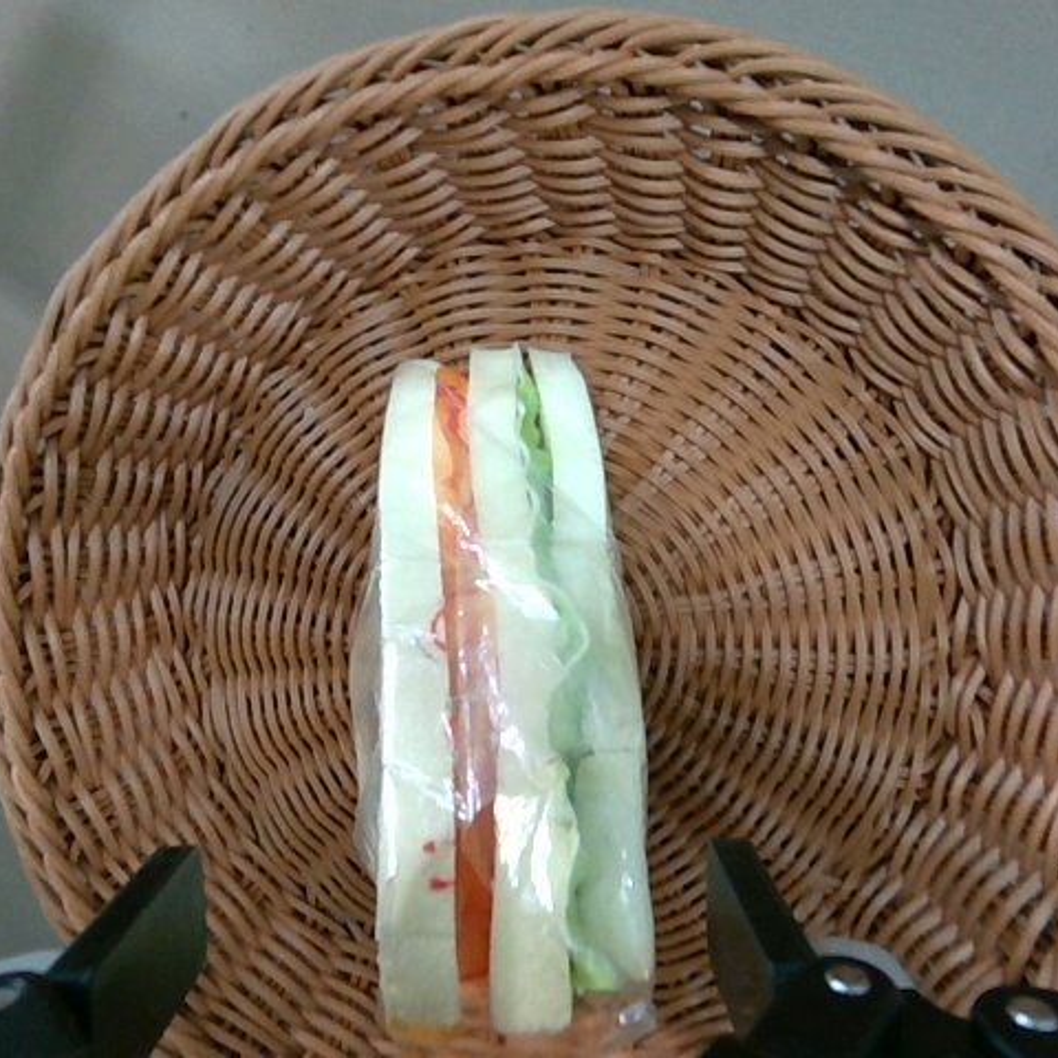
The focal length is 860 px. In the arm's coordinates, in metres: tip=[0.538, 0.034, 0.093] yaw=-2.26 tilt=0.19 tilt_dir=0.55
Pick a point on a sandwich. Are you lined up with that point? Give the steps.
Sandwich: pixel (503, 728)
Going straight down, the gripper lands at: (450, 815)
Gap right in the image ≈ 0.011 m
Gap up in the image ≈ 0.020 m
Image right, in the arm's axes = (cos(yaw), sin(yaw)) = (cos(-2.26), sin(-2.26)) = (-0.636, -0.772)
Image up, in the arm's axes = (-sin(yaw), cos(yaw)) = (0.772, -0.636)
Move = gap right × image right + gap up × image up = 0.011 × (-0.636, -0.772) + 0.020 × (0.772, -0.636) = (0.008, -0.021) m
Goal = tip + move = (0.538, 0.034) + (0.008, -0.021) = (0.546, 0.013) m
Length of the move = √(0.008² + (-0.021)²) = 0.022 m
Lined up (within 0.02 m)? 0.022 ≥ 0.02, so no
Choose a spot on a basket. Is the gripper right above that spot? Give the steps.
Basket: pixel (860, 441)
Going straight down, the gripper lands at: (450, 815)
Gap right in the image ≈ 0.090 m
Gap up in the image ≈ 0.072 m
Image right, in the arm's axes = (cos(yaw), sin(yaw)) = (cos(-2.26), sin(-2.26)) = (-0.636, -0.772)
Image up, in the arm's axes = (-sin(yaw), cos(yaw)) = (0.772, -0.636)
Move = gap right × image right + gap up × image up = 0.090 × (-0.636, -0.772) + 0.072 × (0.772, -0.636) = (-0.002, -0.115) m
Goal = tip + move = (0.538, 0.034) + (-0.002, -0.115) = (0.536, -0.081) m
Length of the move = √((-0.002)² + (-0.115)²) = 0.115 m
Lined up (within 0.02 m)? 0.115 ≥ 0.02, so no
